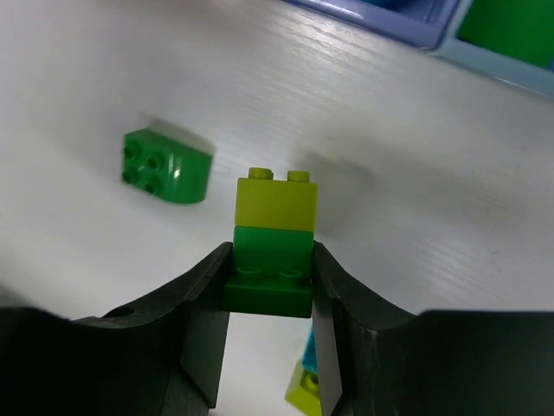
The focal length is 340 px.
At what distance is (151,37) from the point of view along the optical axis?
18.3 centimetres

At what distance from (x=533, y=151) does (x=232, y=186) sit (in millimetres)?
152

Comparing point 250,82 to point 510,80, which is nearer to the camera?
point 510,80

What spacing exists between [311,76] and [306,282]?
0.326 ft

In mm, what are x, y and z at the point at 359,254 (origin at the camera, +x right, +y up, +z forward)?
(43, -28, 194)

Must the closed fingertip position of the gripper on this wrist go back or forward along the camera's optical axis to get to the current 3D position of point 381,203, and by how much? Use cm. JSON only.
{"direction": "forward", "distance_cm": 2.9}

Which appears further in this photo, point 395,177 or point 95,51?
point 95,51

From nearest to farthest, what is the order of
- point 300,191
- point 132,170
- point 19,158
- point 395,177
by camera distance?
point 300,191
point 395,177
point 132,170
point 19,158

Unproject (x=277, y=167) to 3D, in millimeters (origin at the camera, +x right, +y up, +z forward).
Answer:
(-4, 21, 189)

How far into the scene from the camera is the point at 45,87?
0.219 meters

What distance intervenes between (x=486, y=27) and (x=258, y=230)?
0.352ft

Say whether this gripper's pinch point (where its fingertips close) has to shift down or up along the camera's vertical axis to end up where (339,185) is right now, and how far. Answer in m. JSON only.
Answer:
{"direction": "up", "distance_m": 0.030}

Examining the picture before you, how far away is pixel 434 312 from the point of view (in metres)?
0.034

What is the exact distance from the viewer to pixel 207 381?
0.314 feet

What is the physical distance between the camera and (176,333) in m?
0.069

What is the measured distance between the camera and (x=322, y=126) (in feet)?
0.567

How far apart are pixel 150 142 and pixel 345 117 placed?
0.354ft

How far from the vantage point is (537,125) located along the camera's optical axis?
0.471ft

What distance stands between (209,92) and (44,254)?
220 millimetres

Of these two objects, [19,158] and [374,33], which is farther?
[19,158]

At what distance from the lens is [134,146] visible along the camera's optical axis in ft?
0.623

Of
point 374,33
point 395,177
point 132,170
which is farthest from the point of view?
point 132,170

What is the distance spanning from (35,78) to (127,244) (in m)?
0.125

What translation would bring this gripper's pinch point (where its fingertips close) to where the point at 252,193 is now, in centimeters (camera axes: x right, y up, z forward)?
(-0.6, 2.4, -1.9)

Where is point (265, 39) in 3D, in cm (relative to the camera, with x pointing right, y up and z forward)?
(-0.9, 8.1, 16.5)

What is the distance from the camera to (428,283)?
0.188 meters

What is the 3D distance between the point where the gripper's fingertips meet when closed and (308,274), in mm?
28
